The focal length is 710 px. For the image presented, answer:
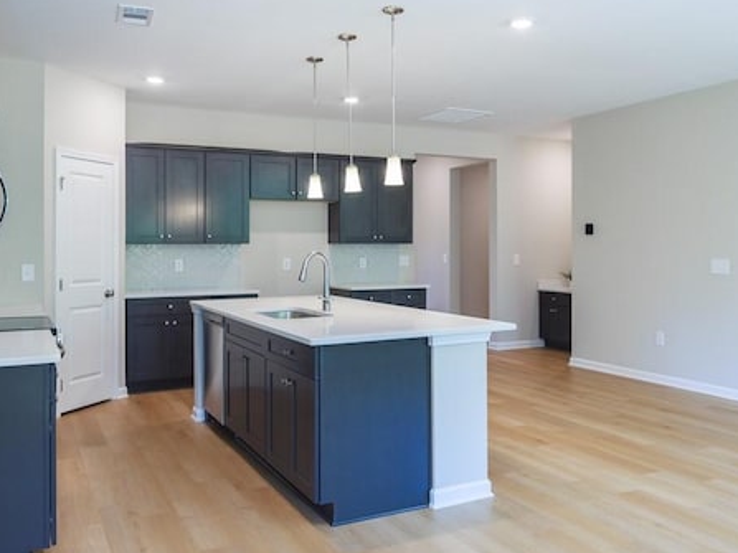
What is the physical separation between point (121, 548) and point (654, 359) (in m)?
5.22

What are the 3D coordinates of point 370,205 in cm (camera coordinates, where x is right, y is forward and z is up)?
(2, 766, 76)

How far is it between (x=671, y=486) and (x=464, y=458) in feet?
3.77

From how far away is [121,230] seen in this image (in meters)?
6.08

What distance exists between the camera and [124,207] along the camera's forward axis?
6221mm

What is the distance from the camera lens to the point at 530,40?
4.71 metres

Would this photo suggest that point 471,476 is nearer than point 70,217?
Yes

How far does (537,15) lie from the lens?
4.21 meters

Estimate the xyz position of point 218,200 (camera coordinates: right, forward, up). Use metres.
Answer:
(-1.43, 6.78, 0.72)

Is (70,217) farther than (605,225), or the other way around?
(605,225)

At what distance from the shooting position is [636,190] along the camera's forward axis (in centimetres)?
680

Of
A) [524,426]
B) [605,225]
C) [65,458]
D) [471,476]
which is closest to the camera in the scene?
[471,476]

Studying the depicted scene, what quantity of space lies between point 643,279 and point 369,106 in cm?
309

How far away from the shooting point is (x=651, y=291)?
6.63m

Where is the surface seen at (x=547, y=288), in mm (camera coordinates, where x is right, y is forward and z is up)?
(2212, 8803, -147)

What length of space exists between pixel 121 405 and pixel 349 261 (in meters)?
3.02

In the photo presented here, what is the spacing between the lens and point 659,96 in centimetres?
644

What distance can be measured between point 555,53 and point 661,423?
2.73 metres

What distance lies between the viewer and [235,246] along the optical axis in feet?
23.5

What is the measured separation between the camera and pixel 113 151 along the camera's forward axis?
236 inches

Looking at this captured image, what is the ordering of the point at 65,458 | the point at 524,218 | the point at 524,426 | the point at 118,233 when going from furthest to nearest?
the point at 524,218 > the point at 118,233 > the point at 524,426 > the point at 65,458

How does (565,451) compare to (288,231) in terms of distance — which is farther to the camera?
(288,231)

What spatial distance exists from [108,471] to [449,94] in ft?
13.9
